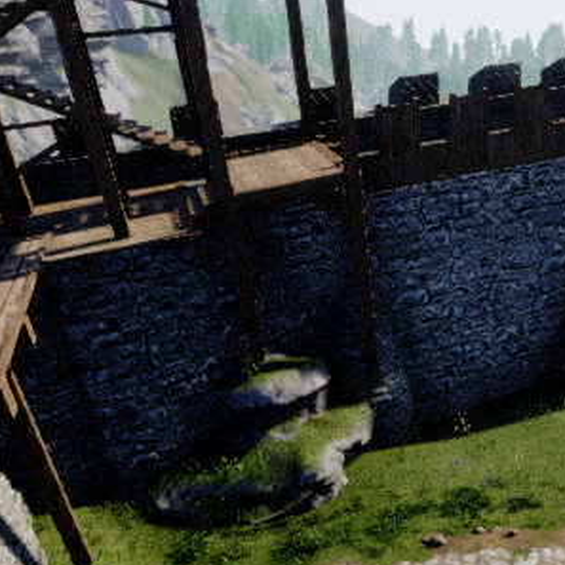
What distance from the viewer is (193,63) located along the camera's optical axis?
42.1 ft

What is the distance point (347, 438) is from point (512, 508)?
4.53m

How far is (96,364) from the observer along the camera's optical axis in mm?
14612

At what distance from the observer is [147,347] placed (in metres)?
14.8

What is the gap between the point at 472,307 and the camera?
18.1 metres

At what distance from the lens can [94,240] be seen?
14.5m

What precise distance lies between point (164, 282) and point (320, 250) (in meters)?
4.09

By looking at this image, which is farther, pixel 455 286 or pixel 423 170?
pixel 455 286

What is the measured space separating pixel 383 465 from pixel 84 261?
8.85 m

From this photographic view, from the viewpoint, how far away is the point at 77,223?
15.9m

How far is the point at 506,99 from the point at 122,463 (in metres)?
15.8

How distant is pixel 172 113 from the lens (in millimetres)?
17934

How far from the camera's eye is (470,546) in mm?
11688

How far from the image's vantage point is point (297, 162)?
52.7 feet

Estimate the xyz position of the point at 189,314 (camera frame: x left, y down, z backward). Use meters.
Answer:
(2.08, 0.78, -15.01)

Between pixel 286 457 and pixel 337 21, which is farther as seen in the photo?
pixel 286 457

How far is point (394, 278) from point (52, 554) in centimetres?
1043

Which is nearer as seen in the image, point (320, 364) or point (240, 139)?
point (320, 364)

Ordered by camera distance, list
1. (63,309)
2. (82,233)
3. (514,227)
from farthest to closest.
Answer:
1. (514,227)
2. (82,233)
3. (63,309)

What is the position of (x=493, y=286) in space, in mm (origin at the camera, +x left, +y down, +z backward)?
(-6535, 110, -17926)

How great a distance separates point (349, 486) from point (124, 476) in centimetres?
540

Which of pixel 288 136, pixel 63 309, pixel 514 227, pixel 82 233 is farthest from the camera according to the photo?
pixel 288 136

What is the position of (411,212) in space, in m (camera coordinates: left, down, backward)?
(-3.60, -1.93, -16.39)
